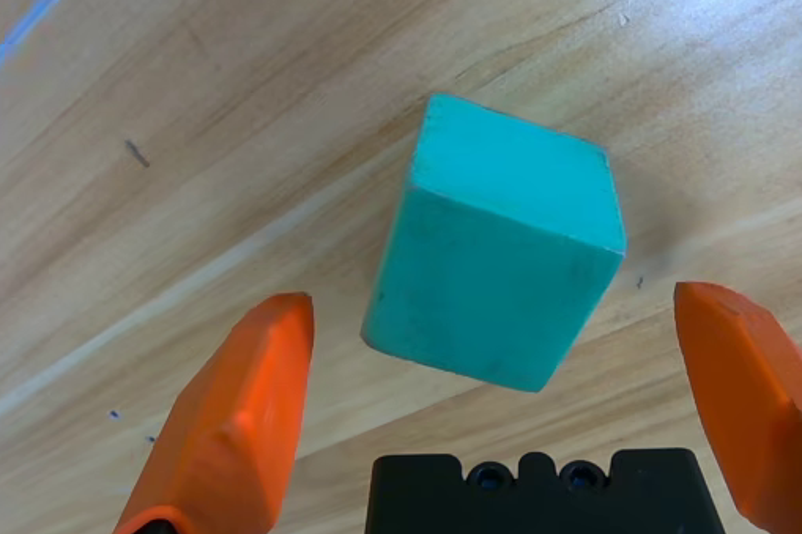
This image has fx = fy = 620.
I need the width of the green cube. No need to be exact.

40 mm

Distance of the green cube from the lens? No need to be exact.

110 mm

